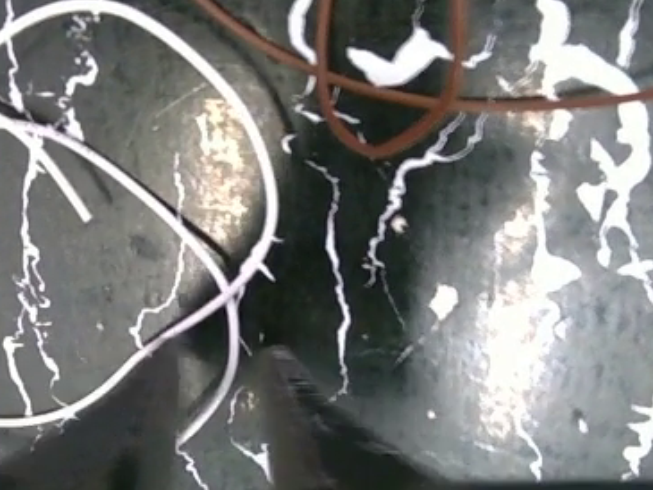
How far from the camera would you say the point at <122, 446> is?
The depth is 0.08 m.
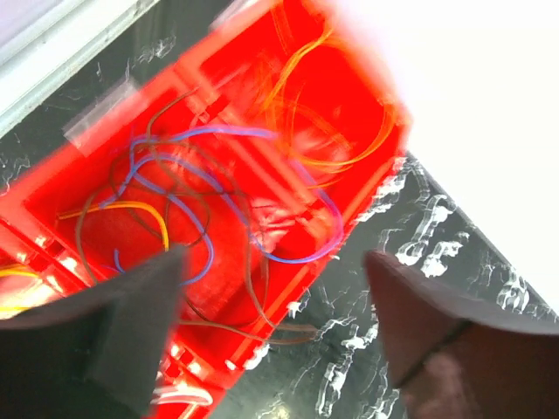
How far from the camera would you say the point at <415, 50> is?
The depth is 0.27 m.
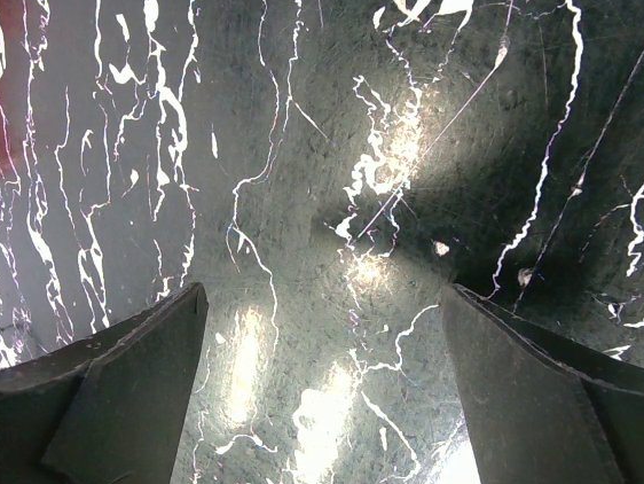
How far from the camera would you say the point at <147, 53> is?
The depth is 0.19 m.
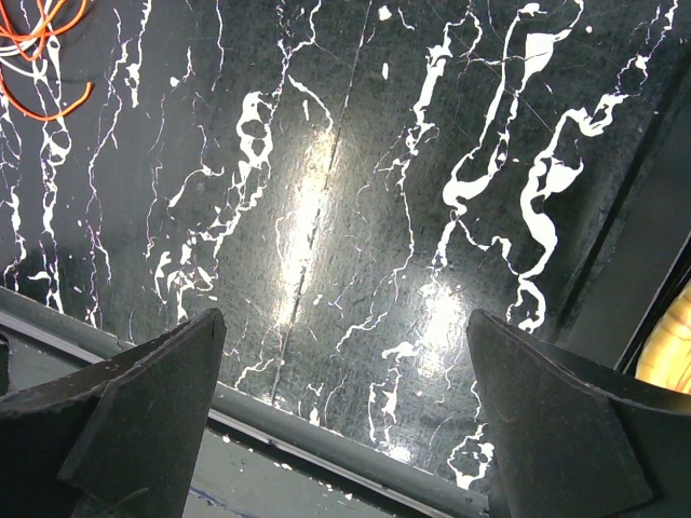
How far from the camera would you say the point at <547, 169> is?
The depth is 0.21 m.
